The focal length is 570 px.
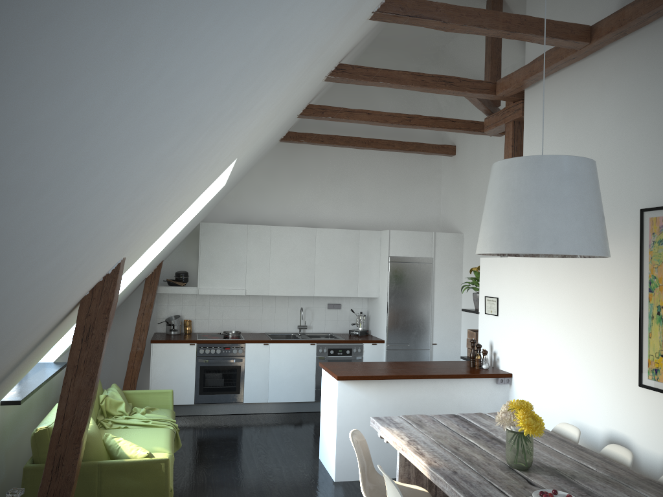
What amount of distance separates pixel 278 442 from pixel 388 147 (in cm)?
413

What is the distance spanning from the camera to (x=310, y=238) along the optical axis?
24.8 ft

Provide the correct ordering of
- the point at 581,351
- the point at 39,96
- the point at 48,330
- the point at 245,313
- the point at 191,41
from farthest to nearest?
the point at 245,313, the point at 581,351, the point at 48,330, the point at 191,41, the point at 39,96

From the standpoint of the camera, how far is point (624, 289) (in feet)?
13.1

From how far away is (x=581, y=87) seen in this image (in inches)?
178

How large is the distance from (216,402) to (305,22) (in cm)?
589

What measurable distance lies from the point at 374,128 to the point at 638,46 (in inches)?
182

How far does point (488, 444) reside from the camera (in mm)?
3555

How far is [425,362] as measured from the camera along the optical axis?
19.0ft

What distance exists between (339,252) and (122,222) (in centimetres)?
577

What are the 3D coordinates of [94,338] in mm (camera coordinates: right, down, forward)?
(-1159, 439, 2811)

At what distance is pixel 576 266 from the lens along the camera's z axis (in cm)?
450

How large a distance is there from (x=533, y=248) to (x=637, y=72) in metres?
1.98

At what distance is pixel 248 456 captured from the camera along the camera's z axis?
18.2 ft

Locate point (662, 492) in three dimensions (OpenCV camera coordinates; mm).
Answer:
(1654, 1217, 2867)

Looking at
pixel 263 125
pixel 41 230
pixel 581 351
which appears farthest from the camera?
pixel 581 351

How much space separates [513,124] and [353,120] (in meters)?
1.74

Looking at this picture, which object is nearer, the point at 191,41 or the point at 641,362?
the point at 191,41

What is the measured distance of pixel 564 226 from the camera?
9.33ft

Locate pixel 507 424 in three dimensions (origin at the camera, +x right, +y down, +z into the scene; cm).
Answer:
(96, 96, 313)

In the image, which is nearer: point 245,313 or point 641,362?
point 641,362

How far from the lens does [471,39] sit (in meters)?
6.97

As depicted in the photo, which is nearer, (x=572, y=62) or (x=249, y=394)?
(x=572, y=62)
